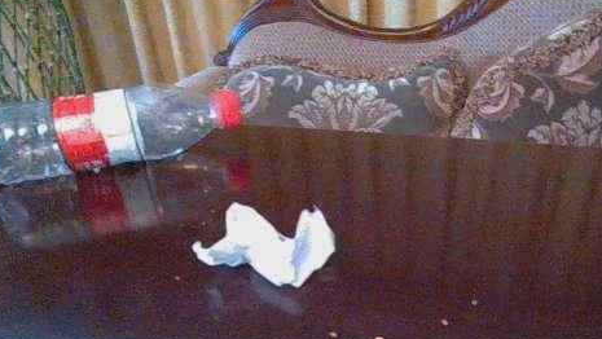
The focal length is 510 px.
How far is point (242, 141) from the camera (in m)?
0.47
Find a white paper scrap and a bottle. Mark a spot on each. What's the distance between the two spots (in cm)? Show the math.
White paper scrap: pixel (284, 260), depth ≈ 27.6 cm
Bottle: pixel (20, 141), depth ≈ 38.6 cm
Gap across the image ≈ 23.7 cm
Depth gap = 38.6 − 27.6 = 11.0 cm
Straight-line distance = √(gap across the image² + depth gap²) = √(23.7² + 11.0²) = 26.1 cm
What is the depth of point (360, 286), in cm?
27.9
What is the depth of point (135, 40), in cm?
234.3
